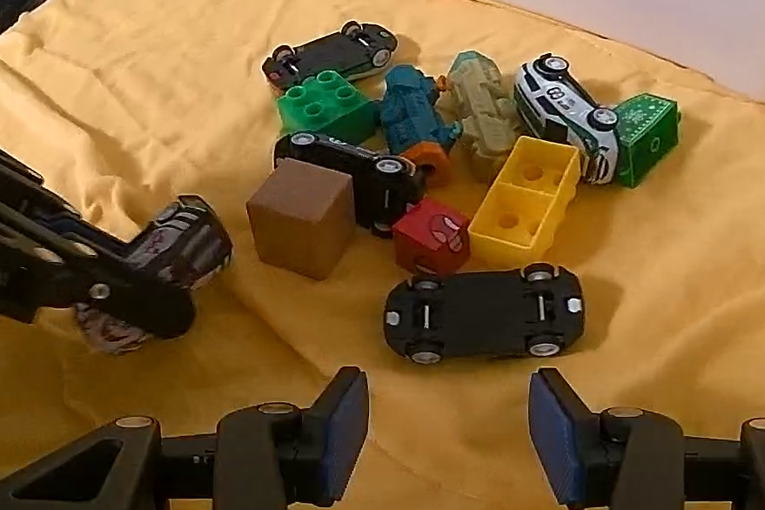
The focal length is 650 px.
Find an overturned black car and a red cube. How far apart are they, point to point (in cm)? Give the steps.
Overturned black car: pixel (484, 313), depth ≈ 19.1 cm
Red cube: pixel (430, 238), depth ≈ 20.6 cm
Offset in the image plane ≈ 2.8 cm
Depth offset = 20.6 - 19.1 = 1.5 cm
Total distance = sqrt(offset in the image plane^2 + depth offset^2) = sqrt(2.8^2 + 1.5^2) = 3.2 cm
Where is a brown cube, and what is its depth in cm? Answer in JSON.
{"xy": [300, 217], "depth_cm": 20.6}
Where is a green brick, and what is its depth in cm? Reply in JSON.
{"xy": [326, 106], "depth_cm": 24.6}
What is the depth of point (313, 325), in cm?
20.9
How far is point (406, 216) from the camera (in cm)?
21.5
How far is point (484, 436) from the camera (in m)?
0.180
